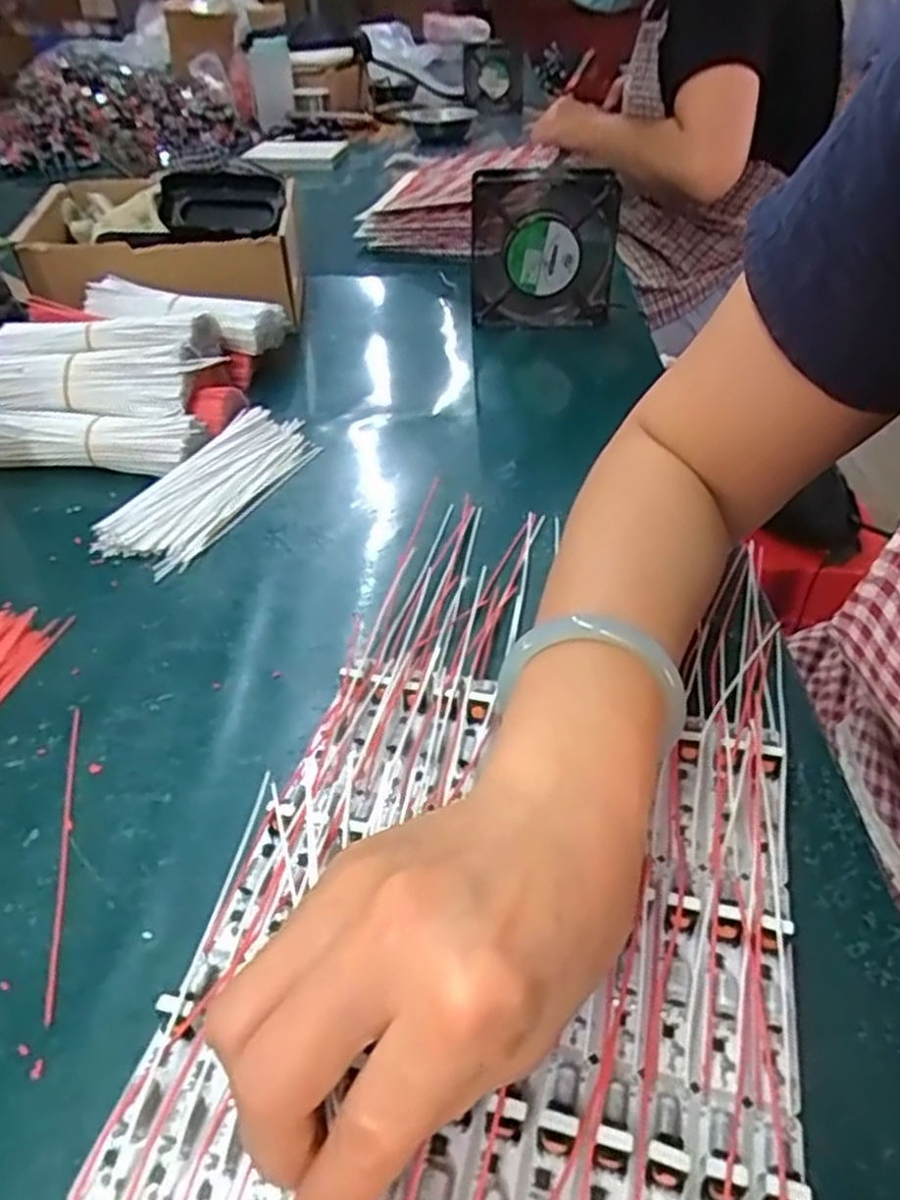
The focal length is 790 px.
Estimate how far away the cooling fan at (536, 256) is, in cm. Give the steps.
Opposite edges: (550, 167), (550, 328)
True size ≈ 13.7 cm
Size in pixels = 328 − 167 = 161 px
Distance from the camera = focal length × true size ÷ size in pixels = 790 × 13.7 ÷ 161 = 67.2 cm
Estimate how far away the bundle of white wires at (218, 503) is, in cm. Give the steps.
Opposite edges: (115, 557), (297, 419)
True size ≈ 14.4 cm
Size in pixels = √((297 − 115)² + (557 − 419)²) = 228 px
Distance from the camera = focal length × true size ÷ size in pixels = 790 × 14.4 ÷ 228 = 49.9 cm
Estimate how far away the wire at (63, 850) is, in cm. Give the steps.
Opposite edges: (77, 708), (47, 1029)
True size ≈ 12.5 cm
Size in pixels = √((77 − 47)² + (1029 − 708)²) = 322 px
Distance from the camera = focal length × true size ÷ size in pixels = 790 × 12.5 ÷ 322 = 30.7 cm
